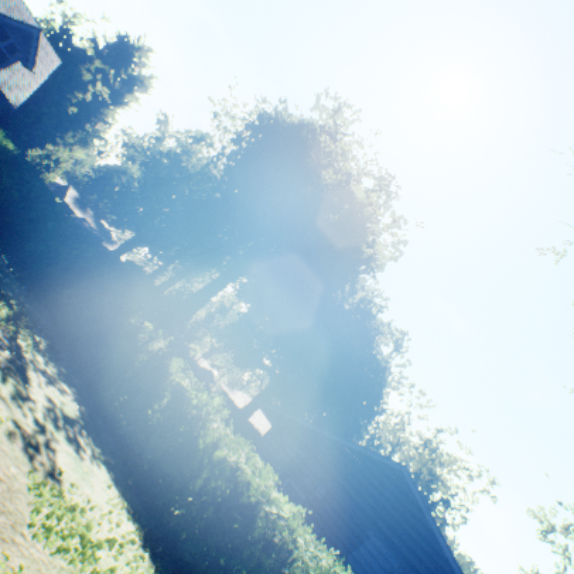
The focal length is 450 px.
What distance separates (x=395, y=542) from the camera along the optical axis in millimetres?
15230

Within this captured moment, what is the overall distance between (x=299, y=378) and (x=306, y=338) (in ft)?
54.6

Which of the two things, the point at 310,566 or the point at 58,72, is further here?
the point at 58,72

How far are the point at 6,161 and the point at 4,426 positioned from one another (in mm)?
15860

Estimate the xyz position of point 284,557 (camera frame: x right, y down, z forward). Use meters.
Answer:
(0.01, 5.06, 9.04)

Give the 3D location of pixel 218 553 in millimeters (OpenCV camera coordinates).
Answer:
(-1294, 5180, 9498)

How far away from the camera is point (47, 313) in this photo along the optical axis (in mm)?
15406

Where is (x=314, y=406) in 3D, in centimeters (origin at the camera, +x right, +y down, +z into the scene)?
(378, 1499, 5925)

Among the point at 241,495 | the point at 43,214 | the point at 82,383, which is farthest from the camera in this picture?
the point at 43,214

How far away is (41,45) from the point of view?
29.1 metres

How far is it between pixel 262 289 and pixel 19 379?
47.4m

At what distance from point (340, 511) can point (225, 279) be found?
38.4m

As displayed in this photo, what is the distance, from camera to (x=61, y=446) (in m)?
8.46

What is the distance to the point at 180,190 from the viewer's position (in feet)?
232

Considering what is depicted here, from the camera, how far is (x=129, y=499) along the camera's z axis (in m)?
9.67

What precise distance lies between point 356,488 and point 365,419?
128 ft

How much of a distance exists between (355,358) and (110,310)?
1553 inches

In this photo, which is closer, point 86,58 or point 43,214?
point 43,214

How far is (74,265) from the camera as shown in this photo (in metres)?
17.4

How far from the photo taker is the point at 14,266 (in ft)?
52.7

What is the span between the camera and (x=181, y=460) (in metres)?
10.9

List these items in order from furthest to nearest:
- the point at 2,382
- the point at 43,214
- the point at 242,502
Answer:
the point at 43,214
the point at 242,502
the point at 2,382

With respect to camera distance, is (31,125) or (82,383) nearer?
(82,383)
